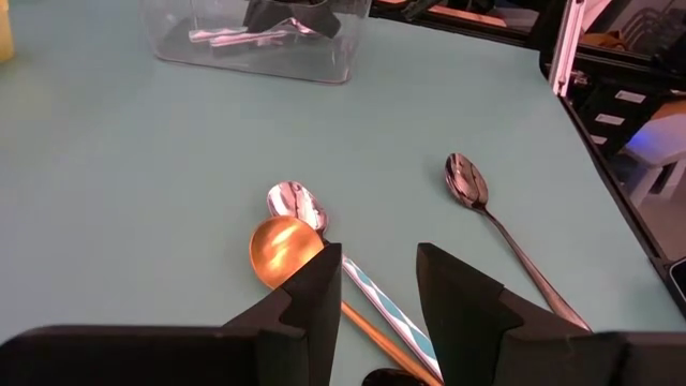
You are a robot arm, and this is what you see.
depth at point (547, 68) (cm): 52.0
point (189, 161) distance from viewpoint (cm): 28.4
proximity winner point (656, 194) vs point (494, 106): point (494, 106)
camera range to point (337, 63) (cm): 39.6
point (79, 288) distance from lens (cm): 20.0
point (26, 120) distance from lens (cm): 28.7
